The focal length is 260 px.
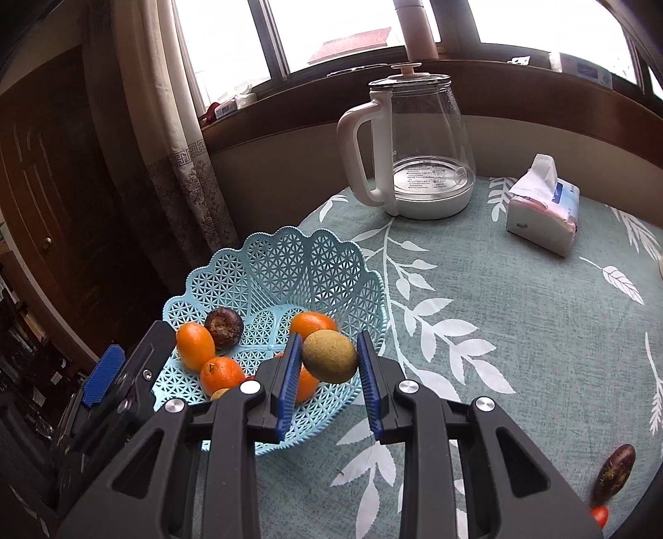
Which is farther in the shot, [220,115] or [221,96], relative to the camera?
[221,96]

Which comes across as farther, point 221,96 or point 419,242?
point 221,96

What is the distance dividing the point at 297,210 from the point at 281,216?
0.084 m

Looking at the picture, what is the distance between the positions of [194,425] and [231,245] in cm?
92.3

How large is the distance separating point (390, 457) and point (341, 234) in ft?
0.855

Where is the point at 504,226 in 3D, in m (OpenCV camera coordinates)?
(0.227, -0.062, 0.270)

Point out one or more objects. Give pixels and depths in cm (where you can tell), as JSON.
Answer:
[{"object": "tablecloth", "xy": [497, 311], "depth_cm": 18.9}, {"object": "dark oval fruit", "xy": [613, 472]}, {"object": "greenish-brown fruit", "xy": [329, 355], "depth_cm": 11.0}]

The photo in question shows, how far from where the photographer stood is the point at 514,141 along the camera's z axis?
13.37 inches

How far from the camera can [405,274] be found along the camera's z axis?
252 mm

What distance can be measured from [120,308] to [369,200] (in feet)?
5.665

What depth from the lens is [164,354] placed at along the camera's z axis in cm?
11.2

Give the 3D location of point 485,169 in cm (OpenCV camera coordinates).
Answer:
(30.9, -20.7, 41.0)

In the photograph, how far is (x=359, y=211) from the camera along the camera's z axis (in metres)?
0.366

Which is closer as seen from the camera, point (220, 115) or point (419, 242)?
point (419, 242)

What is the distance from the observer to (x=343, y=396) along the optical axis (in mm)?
139

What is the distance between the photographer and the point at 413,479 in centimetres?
4.3

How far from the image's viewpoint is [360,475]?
130mm

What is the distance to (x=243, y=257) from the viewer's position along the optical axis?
10.50 inches
